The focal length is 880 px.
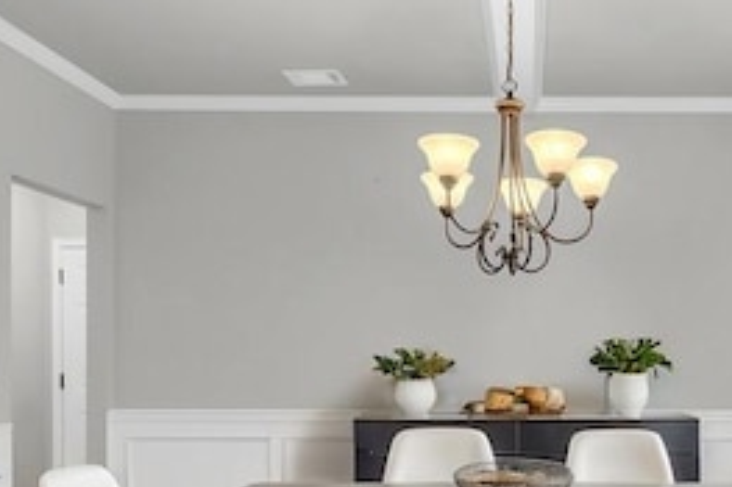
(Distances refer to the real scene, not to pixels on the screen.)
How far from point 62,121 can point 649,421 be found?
11.3ft

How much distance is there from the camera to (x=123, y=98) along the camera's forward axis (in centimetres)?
552

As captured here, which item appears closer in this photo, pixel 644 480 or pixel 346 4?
pixel 644 480

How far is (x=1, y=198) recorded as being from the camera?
4.40 m

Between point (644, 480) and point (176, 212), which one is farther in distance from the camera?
point (176, 212)

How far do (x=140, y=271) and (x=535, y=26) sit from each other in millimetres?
2793

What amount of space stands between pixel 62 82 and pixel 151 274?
1.13 metres

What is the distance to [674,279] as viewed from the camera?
4.89 metres

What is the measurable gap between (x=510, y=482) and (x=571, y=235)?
2.96 meters

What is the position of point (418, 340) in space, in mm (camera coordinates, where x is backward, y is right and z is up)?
(-5093, 322, -572)

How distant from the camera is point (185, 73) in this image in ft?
16.5

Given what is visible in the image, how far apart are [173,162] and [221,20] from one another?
4.88 feet

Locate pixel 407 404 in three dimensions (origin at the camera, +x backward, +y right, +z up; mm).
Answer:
(-4825, 243, -898)

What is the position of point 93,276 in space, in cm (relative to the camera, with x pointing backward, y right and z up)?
(-541, -151, -22)

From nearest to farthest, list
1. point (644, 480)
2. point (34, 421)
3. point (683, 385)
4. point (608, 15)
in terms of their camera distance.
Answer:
point (644, 480), point (608, 15), point (683, 385), point (34, 421)

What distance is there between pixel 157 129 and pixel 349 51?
1.57m

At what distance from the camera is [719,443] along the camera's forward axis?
15.5 ft

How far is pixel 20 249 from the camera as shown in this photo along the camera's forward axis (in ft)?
20.7

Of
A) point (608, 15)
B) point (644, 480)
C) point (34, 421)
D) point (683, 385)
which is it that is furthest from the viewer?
point (34, 421)

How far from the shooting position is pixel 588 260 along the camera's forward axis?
16.4 ft

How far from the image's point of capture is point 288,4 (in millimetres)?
3928

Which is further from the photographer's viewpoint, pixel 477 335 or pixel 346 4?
pixel 477 335

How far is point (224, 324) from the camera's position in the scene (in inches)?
210
